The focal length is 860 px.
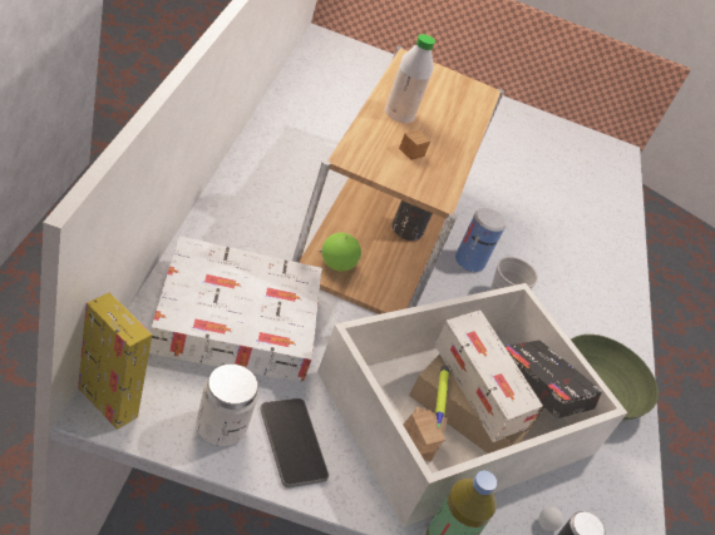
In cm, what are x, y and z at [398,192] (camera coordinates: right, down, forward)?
(6.6, -12.2, 139.3)

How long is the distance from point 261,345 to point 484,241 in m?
0.53

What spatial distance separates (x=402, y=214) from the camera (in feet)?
5.54

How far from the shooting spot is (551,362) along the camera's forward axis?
56.93 inches

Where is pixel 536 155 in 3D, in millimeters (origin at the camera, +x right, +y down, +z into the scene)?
(445, -278, 2115)

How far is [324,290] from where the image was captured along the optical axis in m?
1.57

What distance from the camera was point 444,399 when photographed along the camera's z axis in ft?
4.42

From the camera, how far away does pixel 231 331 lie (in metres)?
1.37

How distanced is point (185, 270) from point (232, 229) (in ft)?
0.70

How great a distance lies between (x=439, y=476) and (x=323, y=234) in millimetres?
613

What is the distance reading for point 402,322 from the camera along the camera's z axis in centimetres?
142.6

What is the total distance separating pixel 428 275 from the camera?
147.0 cm

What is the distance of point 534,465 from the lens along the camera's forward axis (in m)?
1.35

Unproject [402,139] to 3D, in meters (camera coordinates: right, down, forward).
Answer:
(0.076, -0.220, 1.469)

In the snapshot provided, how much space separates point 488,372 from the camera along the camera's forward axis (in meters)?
1.35

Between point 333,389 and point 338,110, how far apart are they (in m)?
0.84

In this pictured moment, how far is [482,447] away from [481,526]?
0.23 metres
